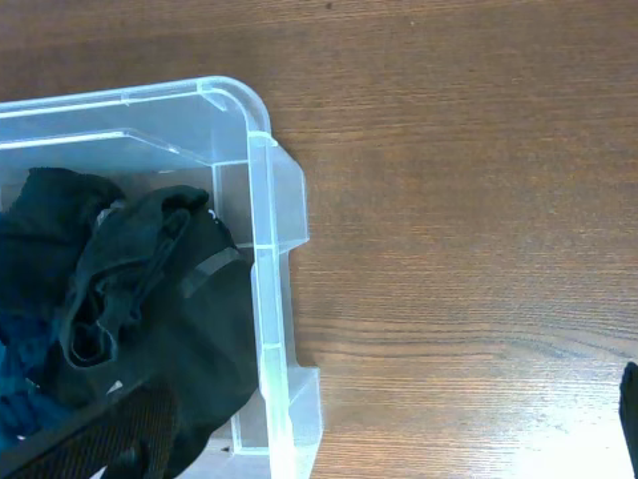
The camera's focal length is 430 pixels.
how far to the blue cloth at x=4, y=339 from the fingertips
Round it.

The blue cloth at x=4, y=339 lies roughly 33 cm from the fingertips.

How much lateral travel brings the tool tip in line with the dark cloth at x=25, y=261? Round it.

The off-center distance of the dark cloth at x=25, y=261 from the gripper centerline is 24 cm to the left.

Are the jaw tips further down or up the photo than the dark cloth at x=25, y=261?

In the photo, the jaw tips appear further down.

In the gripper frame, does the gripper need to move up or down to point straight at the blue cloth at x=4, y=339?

In the gripper's frame, the vertical direction toward the blue cloth at x=4, y=339 is down.

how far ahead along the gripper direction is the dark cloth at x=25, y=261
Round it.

Looking down the gripper's axis, the fingertips are behind the dark cloth at x=25, y=261 by 19 cm.

